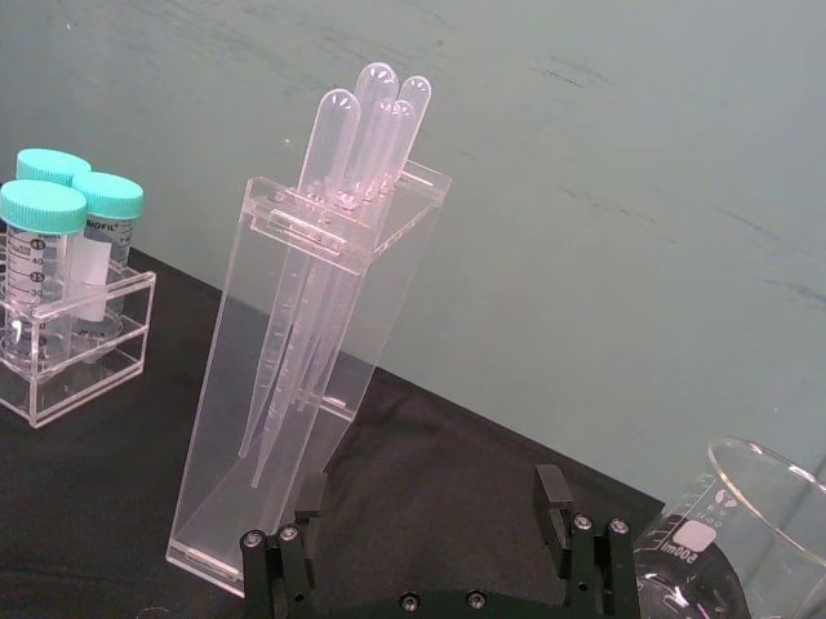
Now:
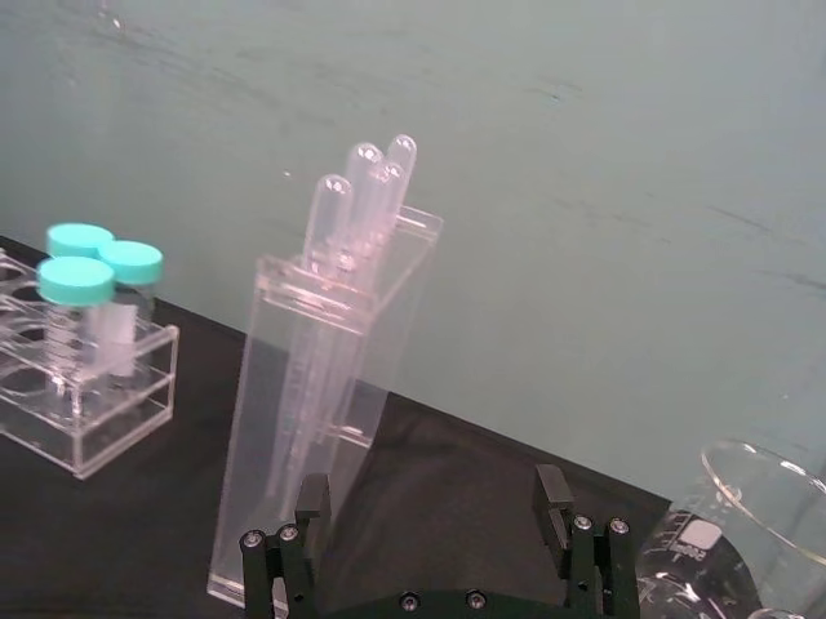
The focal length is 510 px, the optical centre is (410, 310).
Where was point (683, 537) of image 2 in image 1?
[675, 537]
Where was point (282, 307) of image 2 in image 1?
[269, 238]
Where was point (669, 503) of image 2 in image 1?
[661, 505]
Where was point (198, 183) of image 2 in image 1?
[193, 143]
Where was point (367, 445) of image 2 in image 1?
[349, 419]
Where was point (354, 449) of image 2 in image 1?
[335, 421]
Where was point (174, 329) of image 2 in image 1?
[151, 275]
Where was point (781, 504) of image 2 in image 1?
[783, 510]
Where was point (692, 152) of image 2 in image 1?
[706, 150]
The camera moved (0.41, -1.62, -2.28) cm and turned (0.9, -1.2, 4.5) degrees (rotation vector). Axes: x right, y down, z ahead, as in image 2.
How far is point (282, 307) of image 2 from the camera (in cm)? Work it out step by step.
Match in image 1: (269, 238)
Lens distortion: small
With the camera's turn undone = (269, 238) rotated by (-0.9, 1.2, -4.5) degrees = (276, 257)
Shift in y = 257 - 307 = -50 px
Pixels from centre = 257 - 310 = -53 px
Depth = (focal length · move down - pixels from centre · move ahead) / shift = (510 · (-1.62) - (-53) · (-2.28)) / (-50) = (-826.2 - 120.84) / (-50) = -947.04 / (-50) = 18.9 cm
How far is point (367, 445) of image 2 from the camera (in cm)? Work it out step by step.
Match in image 1: (349, 419)
Lens distortion: small
With the camera's turn undone = (349, 419) rotated by (-0.9, 1.2, -4.5) degrees = (369, 431)
Shift in y = 431 - 445 = -14 px
Pixels from centre = 431 - 310 = 121 px
Depth = (focal length · move down - pixels from centre · move ahead) / shift = (510 · (-1.62) - 121 · (-2.28)) / (-14) = (-826.2 - (-275.88)) / (-14) = -550.32 / (-14) = 39.3 cm
